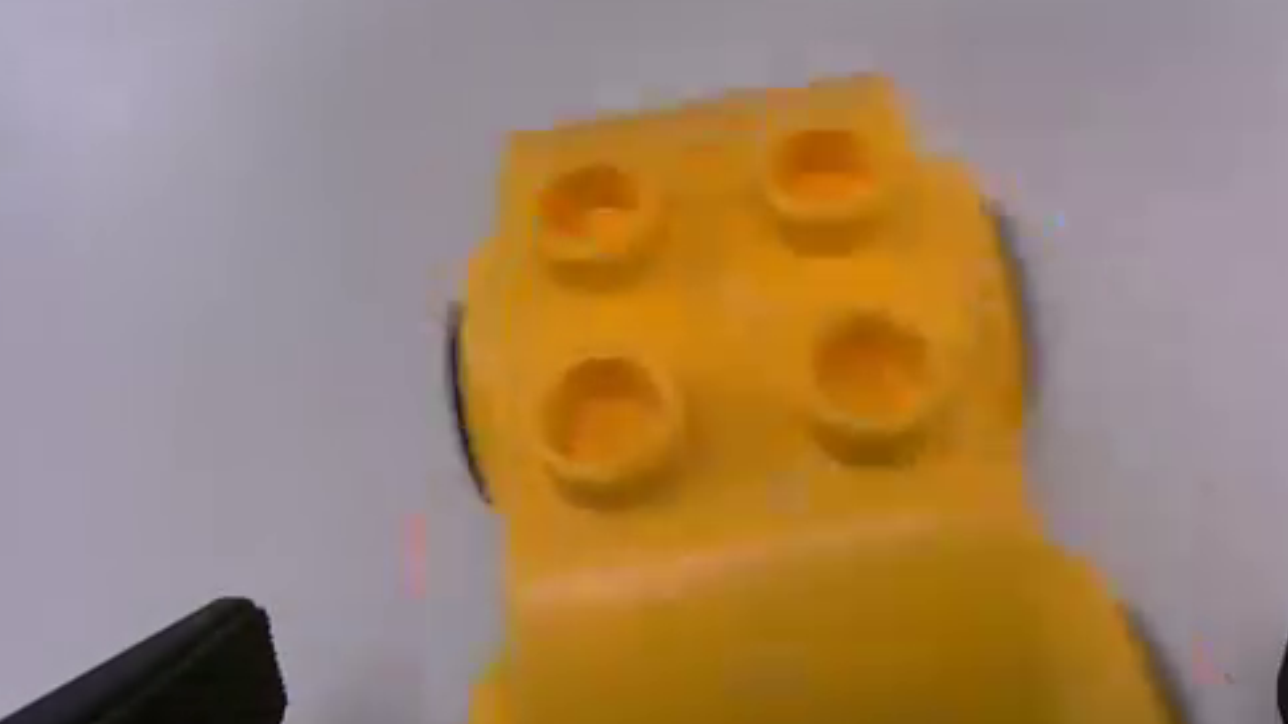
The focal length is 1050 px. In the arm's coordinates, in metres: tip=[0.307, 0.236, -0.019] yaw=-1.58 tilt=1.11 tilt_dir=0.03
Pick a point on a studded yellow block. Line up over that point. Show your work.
Studded yellow block: pixel (810, 664)
Where the gripper would land: (777, 653)
Error right in the picture: about 0.004 m
Error up in the picture: about -0.009 m
Picture right, in the arm's axes = (cos(yaw), sin(yaw)) = (cos(-1.58), sin(-1.58)) = (-0.009, -1.000)
Picture up, in the arm's axes = (-sin(yaw), cos(yaw)) = (1.000, -0.009)
Move = error right * picture right + error up * picture up = 0.004 * (-0.009, -1.000) + (-0.009) * (1.000, -0.009) = (-0.009, -0.004) m
Goal = tip + move = (0.307, 0.236) + (-0.009, -0.004) = (0.298, 0.232) m
Distance to move = sqrt((-0.009)^2 + (-0.004)^2) = 0.010 m
Lined up before moving (within 0.02 m)? 0.010 < 0.02, so yes
